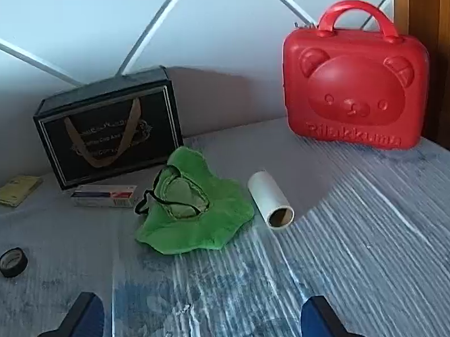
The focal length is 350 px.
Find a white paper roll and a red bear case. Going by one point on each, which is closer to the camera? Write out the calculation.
White paper roll: pixel (271, 199), depth ≈ 52.9 cm
Red bear case: pixel (356, 97), depth ≈ 58.8 cm
Depths: 52.9 < 58.8
Answer: white paper roll
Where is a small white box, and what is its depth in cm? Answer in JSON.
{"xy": [104, 196], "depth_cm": 63.9}
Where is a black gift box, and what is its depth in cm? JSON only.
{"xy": [109, 125], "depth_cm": 64.8}
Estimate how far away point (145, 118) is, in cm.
65.9
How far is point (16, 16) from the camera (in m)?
0.584
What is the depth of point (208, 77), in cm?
76.4
